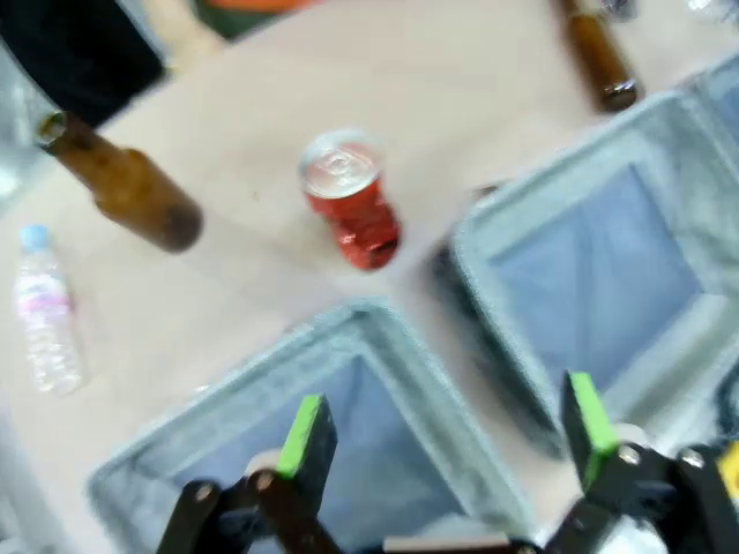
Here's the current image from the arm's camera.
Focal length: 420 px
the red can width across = 4 cm
